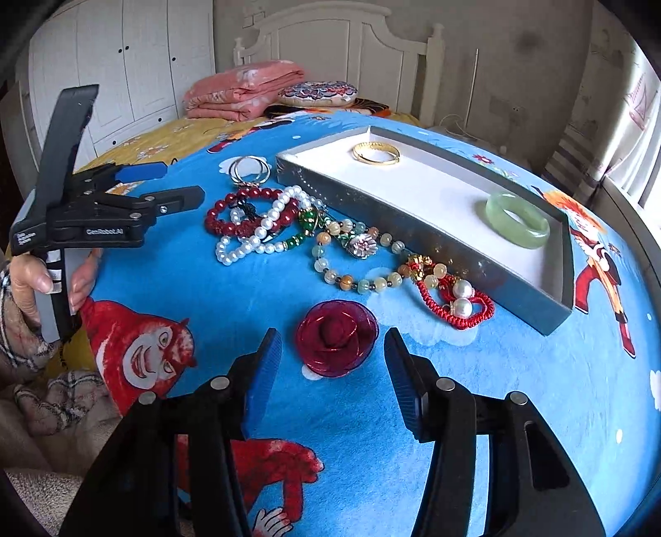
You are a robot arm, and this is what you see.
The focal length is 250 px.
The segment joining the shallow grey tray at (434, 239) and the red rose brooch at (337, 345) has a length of 0.10 m.
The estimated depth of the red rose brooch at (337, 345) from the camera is 0.11 m.
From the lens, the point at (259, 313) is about 0.15 m away.
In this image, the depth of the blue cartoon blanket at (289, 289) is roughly 0.16 m.
